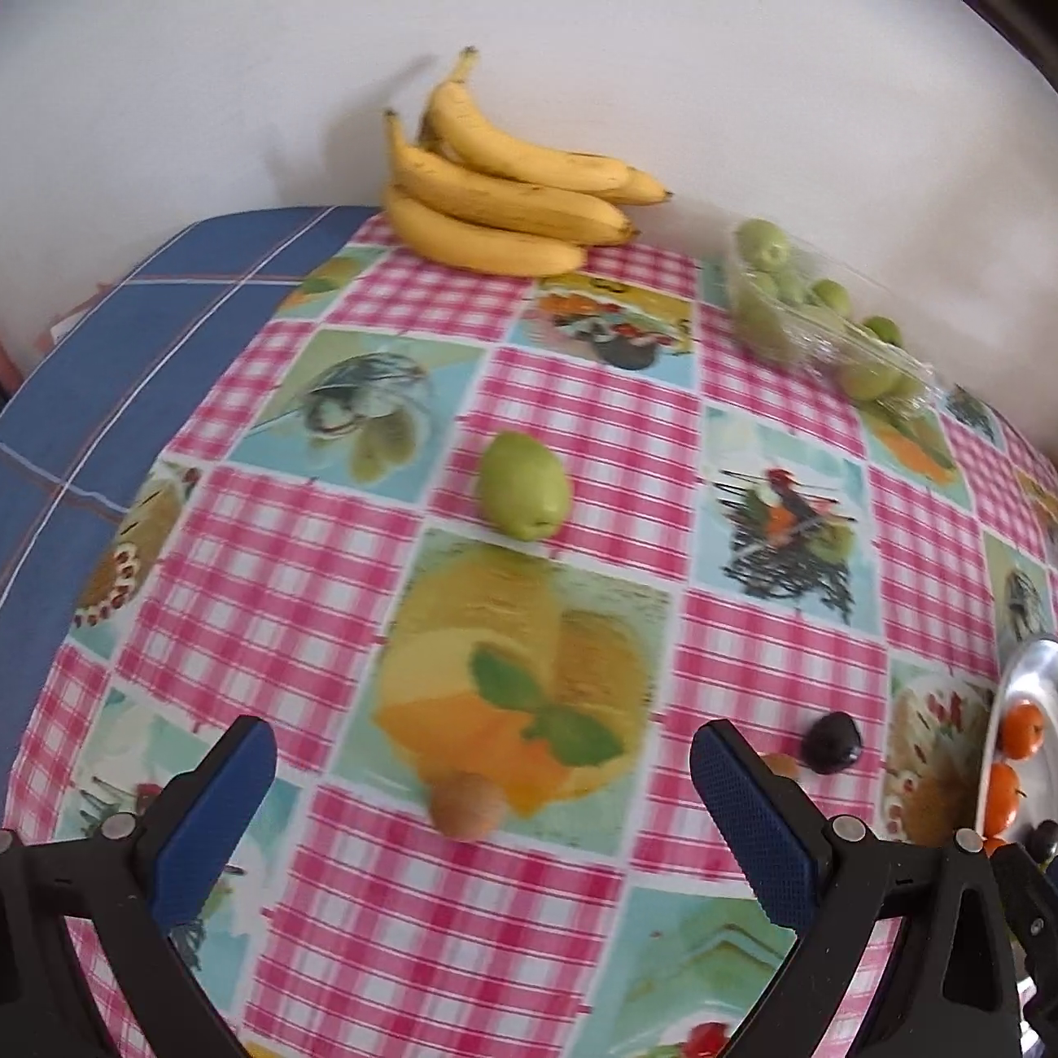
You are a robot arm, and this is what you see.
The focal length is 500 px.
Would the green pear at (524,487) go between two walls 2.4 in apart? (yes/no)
yes
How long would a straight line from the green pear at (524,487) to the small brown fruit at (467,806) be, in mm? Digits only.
122
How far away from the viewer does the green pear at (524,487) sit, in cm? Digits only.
19.7
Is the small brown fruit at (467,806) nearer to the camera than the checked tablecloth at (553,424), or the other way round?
small brown fruit
